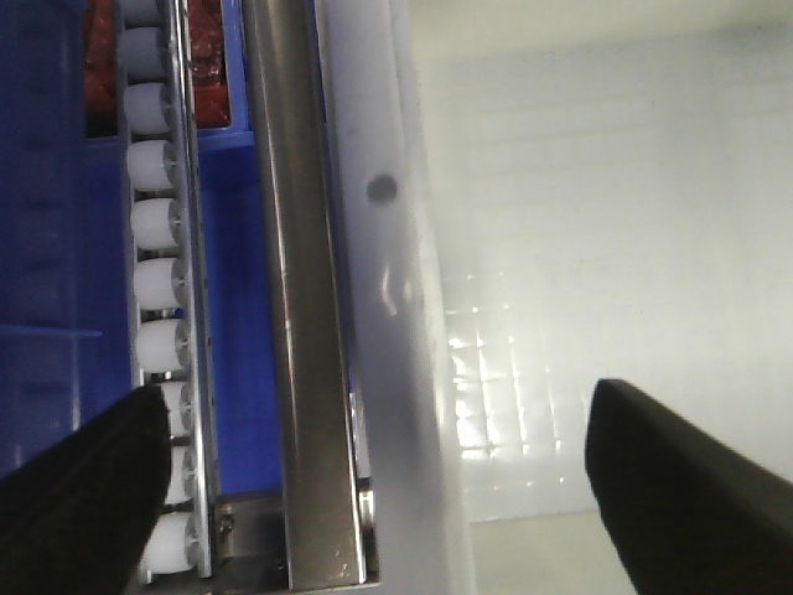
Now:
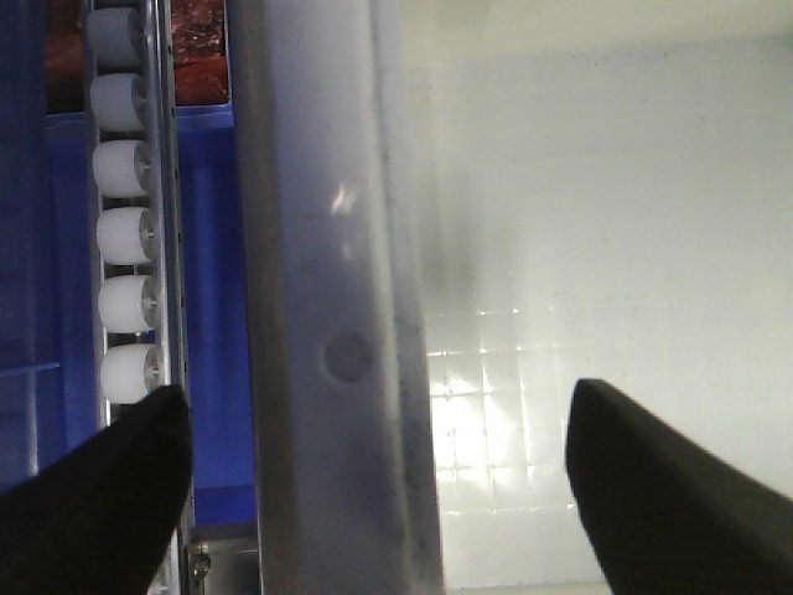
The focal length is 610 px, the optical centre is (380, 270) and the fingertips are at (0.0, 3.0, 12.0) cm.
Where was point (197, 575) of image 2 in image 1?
[223, 532]
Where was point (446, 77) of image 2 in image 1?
[432, 77]
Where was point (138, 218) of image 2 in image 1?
[166, 208]
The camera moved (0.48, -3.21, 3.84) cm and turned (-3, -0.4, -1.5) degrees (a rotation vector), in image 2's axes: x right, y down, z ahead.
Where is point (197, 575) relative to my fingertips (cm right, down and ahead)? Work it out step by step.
Same point in image 1: (223, 532)
Lens distortion: small
Corrected for the turn = (223, 532) rotated by (3, 0.4, 1.5) degrees = (224, 491)
Shift in y = 491 - 575 = -84 px
Pixels from centre = 491 - 270 = 221 px
Depth = (focal length · move down - pixels from centre · move ahead) / shift = (610 · (-3.21) - 221 · 3.84) / (-84) = (-1958.1 - 848.64) / (-84) = -2806.74 / (-84) = 33.4 cm
Right of the camera ≈ -10.0 cm
Down from the camera ≈ 16.6 cm
Offset = (right, down, depth) - fingertips = (-10.0, 16.6, 33.4) - (0.0, 3.0, 12.0) = (-10.0, 13.6, 21.4) cm
Is that point where the fingertips would close? no
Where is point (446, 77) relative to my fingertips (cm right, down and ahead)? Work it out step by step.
Same point in image 1: (432, 77)
Lens distortion: small
Corrected for the turn = (432, 77) rotated by (3, 0.4, 1.5) degrees = (443, 43)
Shift in y = 43 - 77 = -34 px
Pixels from centre = 43 - 270 = -227 px
Depth = (focal length · move down - pixels from centre · move ahead) / shift = (610 · (-3.21) - (-227) · 3.84) / (-34) = (-1958.1 - (-871.68)) / (-34) = -1086.42 / (-34) = 32.0 cm
Right of the camera = (x - centre x) · depth / focal length = (446 - 380) · 32.0 / 610 = 3.5 cm
Down from the camera = (y - centre y) · depth / focal length = (77 - 270) · 32.0 / 610 = -10.1 cm
Offset = (right, down, depth) - fingertips = (3.5, -10.1, 32.0) - (0.0, 3.0, 12.0) = (3.5, -13.1, 20.0) cm
Is that point where the fingertips would close? no
